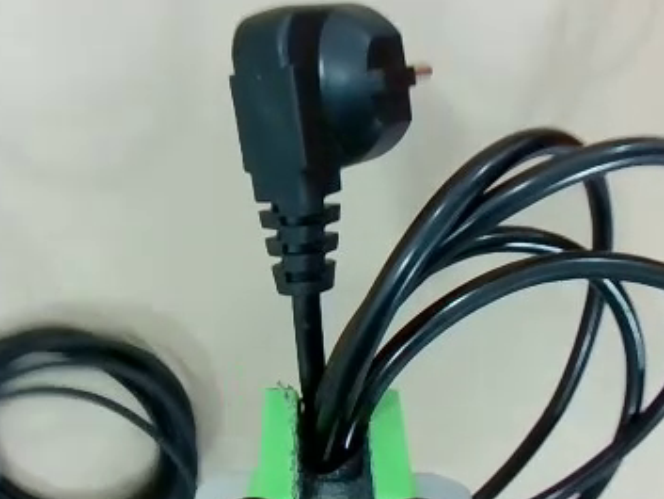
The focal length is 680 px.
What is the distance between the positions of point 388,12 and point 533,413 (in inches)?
8.73

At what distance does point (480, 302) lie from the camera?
13.9 cm

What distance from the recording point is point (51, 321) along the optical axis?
286mm

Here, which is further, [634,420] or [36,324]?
[36,324]

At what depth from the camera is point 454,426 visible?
34.6 centimetres

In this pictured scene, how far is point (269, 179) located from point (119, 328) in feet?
0.623

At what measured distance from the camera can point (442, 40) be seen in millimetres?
287

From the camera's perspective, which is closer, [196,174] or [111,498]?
[196,174]

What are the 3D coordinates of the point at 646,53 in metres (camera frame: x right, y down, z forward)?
(0.158, -0.099, 0.310)

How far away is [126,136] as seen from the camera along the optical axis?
0.889 ft

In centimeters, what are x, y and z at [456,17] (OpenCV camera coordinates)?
(5.5, -10.2, 28.6)

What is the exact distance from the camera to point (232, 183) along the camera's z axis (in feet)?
0.939

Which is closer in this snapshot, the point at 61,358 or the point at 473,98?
the point at 61,358

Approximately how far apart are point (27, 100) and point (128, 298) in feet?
0.316

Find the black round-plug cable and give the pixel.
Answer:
(303, 115)

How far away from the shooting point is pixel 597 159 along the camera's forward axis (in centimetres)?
13.0

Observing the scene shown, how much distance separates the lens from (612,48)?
12.02 inches

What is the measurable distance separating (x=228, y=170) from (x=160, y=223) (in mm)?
37
